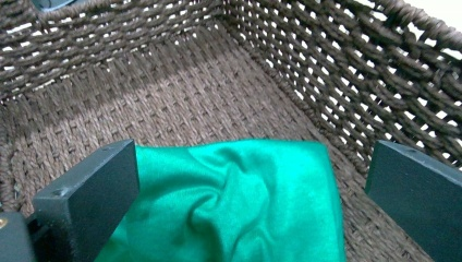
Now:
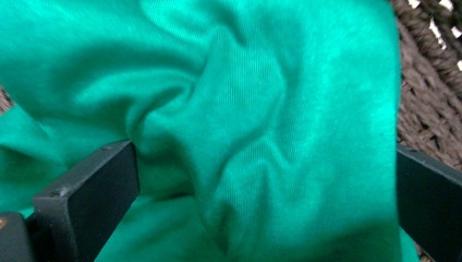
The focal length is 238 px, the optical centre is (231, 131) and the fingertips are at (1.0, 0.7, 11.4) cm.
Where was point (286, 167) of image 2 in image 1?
[272, 242]
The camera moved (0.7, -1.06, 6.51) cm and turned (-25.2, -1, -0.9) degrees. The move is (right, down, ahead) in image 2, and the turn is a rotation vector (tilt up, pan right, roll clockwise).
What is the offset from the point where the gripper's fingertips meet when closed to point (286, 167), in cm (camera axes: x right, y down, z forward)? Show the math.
In image 1: (272, 242)
Lens distortion: small
Without the rotation = (272, 242) rotated by (25.2, 1, 0.9) degrees = (271, 131)
Parallax in y = 131 - 167 = -36 px
Pixels from centre = 131 - 131 = 0 px
Depth = (focal length * move down - pixels from centre * move ahead) / parallax = (238 * (-1.06) - 0 * 6.51) / (-36) = (-252.28 - 0) / (-36) = -252.28 / (-36) = 7.0 cm
Right of the camera = (x - centre x) * depth / focal length = (286 - 231) * 7.0 / 238 = 1.6 cm
Down from the camera = (y - centre y) * depth / focal length = (167 - 131) * 7.0 / 238 = 1.1 cm
From the fingertips = (right, down, depth) - fingertips = (1.6, 1.1, 7.0) - (1.0, 0.7, 11.4) = (0.6, 0.4, -4.4) cm
Would closing now pinch that exact spot? maybe
